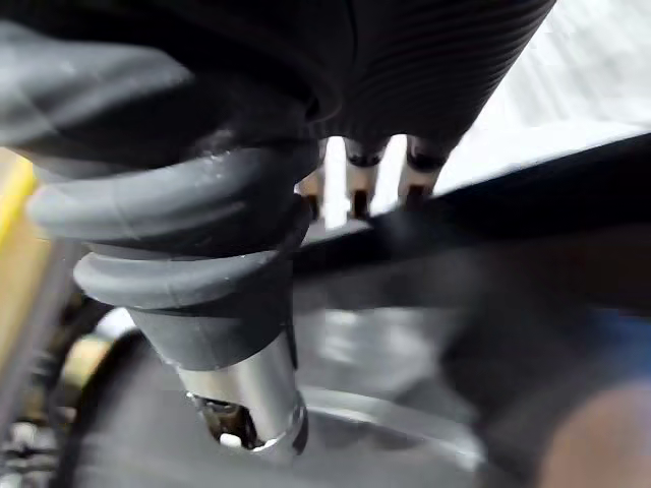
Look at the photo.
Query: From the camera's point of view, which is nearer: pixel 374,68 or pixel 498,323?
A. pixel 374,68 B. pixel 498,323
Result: A
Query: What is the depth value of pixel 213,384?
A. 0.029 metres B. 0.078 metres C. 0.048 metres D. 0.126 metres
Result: B
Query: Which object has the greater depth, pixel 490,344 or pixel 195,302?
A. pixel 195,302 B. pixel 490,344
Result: B
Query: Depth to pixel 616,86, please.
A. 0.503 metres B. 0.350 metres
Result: A
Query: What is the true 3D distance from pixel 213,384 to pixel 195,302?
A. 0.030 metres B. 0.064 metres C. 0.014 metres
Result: A
